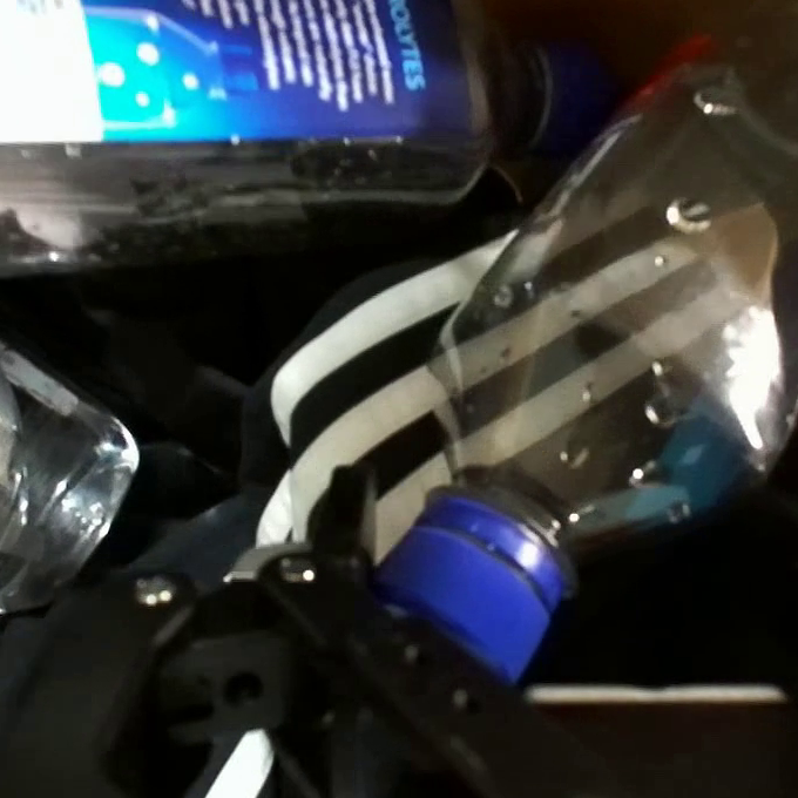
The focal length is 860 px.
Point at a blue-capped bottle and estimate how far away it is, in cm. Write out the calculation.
Location: (650, 324)
Opposite edges: (526, 223), (791, 427)
Apparent span = sqrt((791 - 526)^2 + (427 - 223)^2) = 334 px
Real span ≈ 6.1 cm
Depth = focal length * real span / apparent span = 860 * 6.1 / 334 = 15.7 cm
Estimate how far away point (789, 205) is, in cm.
15.8
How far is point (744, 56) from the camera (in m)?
0.168
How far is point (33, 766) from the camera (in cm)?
8.4
